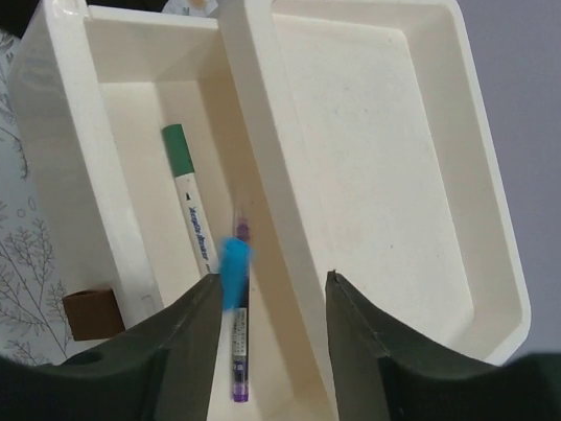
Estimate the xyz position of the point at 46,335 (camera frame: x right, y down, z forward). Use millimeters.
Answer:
(-193, 103, 329)

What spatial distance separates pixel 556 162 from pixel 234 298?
0.308 meters

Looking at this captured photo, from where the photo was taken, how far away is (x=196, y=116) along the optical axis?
269 mm

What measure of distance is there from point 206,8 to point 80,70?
0.399 metres

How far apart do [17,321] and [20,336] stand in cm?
1.3

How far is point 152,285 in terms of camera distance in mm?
162

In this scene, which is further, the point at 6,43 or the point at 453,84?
the point at 6,43

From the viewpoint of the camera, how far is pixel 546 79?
0.353m

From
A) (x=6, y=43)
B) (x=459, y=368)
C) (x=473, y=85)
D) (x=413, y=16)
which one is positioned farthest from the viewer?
(x=6, y=43)

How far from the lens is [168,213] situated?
9.50 inches

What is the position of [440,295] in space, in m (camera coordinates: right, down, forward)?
(0.118, 0.062, 0.299)

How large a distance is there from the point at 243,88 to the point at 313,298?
0.356 feet

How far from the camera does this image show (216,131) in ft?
0.883

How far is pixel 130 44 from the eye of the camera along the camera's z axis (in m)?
0.193

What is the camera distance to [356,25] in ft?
0.868

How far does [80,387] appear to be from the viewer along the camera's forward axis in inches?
1.75

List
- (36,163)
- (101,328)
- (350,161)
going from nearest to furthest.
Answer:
(101,328) < (36,163) < (350,161)

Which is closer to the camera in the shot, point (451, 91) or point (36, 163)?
point (36, 163)

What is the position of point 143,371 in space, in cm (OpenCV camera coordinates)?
(-2.2, 2.6, 6.4)

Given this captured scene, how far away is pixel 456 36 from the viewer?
30.7 cm

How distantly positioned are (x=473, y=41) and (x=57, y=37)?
36.0cm

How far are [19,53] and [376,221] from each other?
20.5cm
